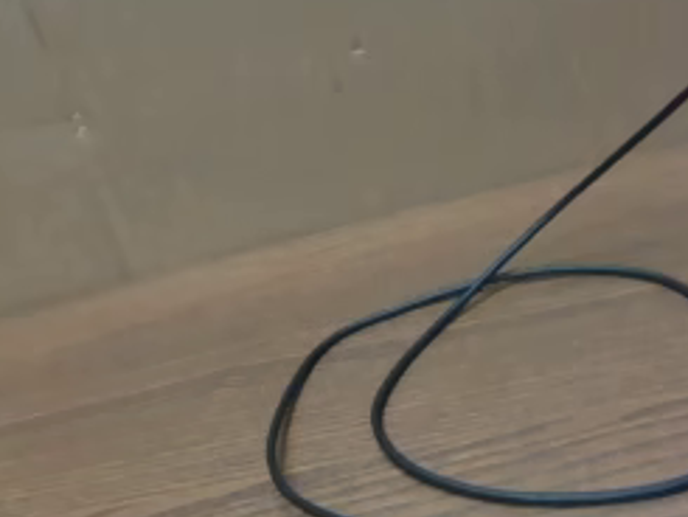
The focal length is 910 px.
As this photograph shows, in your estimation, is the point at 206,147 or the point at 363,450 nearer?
the point at 363,450

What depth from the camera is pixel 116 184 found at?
2.033 feet

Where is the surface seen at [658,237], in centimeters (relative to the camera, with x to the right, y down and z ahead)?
(16.7, -1.1, 52.4)

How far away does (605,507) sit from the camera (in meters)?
0.353

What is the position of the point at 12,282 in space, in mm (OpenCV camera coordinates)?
(-245, 18, 645)

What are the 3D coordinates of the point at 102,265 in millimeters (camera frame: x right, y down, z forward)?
(-175, 5, 643)

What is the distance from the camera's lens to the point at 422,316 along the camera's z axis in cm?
50.6

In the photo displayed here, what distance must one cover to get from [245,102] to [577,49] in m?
0.210

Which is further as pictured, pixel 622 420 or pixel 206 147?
pixel 206 147

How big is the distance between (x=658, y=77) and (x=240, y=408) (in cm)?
34.2

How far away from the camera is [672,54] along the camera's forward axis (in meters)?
0.602

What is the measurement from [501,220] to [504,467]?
0.760 feet

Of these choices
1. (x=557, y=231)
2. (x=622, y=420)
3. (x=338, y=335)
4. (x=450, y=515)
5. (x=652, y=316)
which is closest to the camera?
(x=450, y=515)

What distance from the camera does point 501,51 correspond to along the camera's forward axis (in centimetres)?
59.6

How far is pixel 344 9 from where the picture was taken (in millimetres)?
582

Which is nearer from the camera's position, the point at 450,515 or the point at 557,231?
the point at 450,515

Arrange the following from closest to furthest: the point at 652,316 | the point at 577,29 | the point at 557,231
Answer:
the point at 652,316
the point at 557,231
the point at 577,29

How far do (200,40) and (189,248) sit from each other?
146 mm

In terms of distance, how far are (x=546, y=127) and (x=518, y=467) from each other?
29.5 cm

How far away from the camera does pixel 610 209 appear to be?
0.565 meters

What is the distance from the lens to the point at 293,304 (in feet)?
1.817

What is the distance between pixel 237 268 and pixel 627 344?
0.892 feet

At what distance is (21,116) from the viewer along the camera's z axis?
59.8 centimetres
